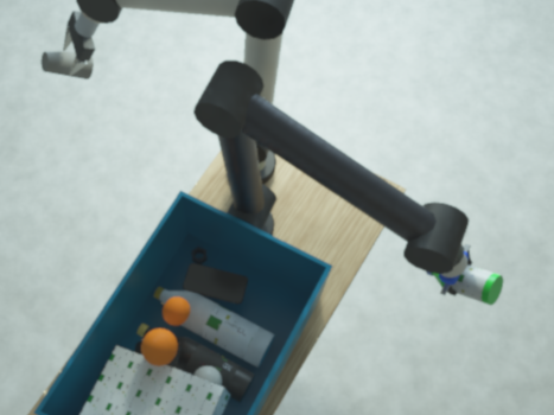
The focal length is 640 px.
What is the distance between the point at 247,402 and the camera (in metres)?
1.515

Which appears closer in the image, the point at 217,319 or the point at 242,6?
the point at 242,6

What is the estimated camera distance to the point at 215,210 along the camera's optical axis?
1.500m

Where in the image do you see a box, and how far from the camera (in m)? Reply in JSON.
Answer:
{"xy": [154, 410], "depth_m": 1.333}

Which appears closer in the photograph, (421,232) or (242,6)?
(242,6)

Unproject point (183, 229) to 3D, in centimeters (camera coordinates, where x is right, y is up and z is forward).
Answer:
(-24.3, -5.7, 164.9)

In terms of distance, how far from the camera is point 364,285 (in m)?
2.496

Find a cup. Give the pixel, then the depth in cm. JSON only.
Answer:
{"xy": [64, 64], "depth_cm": 156.1}

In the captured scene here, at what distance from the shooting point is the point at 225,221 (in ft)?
4.964

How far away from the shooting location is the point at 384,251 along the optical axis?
100.95 inches

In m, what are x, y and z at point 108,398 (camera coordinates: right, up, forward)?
(-0.371, -0.424, 1.366)

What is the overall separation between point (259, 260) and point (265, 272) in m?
0.062

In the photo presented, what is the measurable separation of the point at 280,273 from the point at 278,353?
201 millimetres

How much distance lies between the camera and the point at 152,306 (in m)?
1.607

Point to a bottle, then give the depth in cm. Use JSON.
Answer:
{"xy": [477, 285], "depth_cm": 143.8}

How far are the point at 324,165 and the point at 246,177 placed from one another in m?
0.233

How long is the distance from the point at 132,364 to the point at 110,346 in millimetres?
142

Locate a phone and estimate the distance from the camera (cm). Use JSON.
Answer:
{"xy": [215, 283], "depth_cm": 156.2}

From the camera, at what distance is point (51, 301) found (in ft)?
7.820

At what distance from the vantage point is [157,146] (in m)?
2.723
